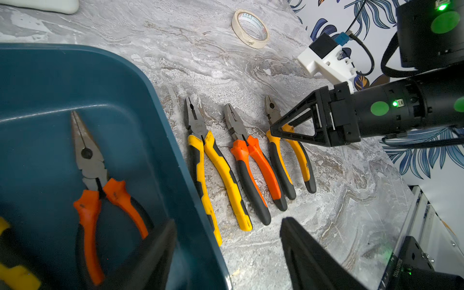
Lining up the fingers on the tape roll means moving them 4.4 centimeters to the right and 12.5 centimeters up.
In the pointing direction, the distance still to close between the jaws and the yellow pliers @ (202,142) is 11.4 centimeters.
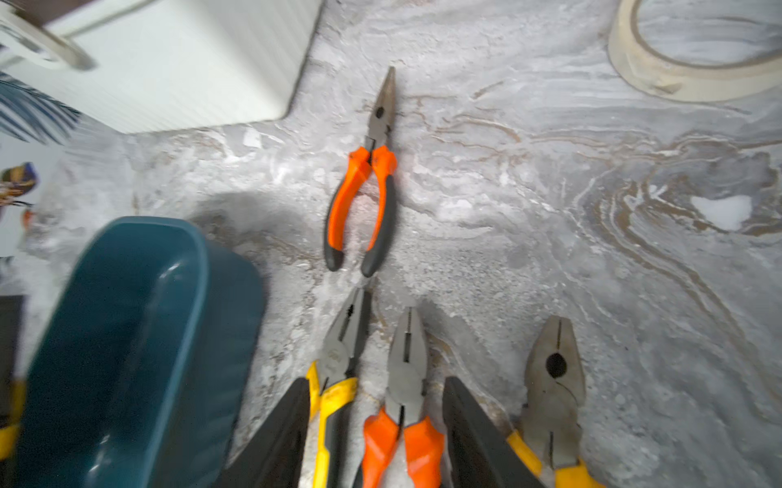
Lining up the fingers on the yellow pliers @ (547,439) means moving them 7.7 centimeters to the right and 4.5 centimeters down.
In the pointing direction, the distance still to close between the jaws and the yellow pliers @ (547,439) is 1.2 centimeters.
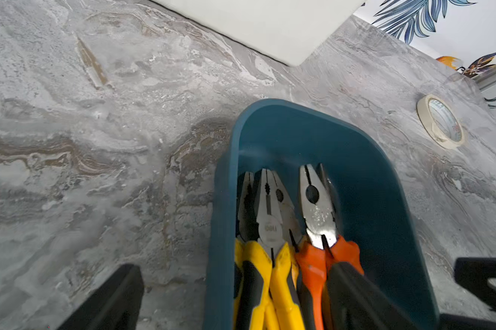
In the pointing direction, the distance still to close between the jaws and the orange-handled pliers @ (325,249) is 6.7 centimeters.
